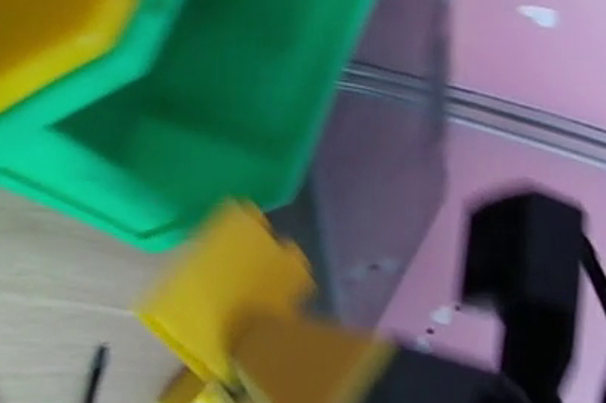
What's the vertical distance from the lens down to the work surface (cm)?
18.5 centimetres
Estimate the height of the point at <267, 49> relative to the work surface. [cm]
4.5 centimetres
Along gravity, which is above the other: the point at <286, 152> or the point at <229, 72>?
the point at <286, 152>
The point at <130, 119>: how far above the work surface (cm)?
0.0 centimetres
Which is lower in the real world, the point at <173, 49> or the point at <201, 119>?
the point at <173, 49>
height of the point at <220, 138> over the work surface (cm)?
4.3 centimetres
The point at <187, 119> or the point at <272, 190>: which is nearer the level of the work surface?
the point at <187, 119>
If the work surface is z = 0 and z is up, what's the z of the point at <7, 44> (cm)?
5.5 centimetres
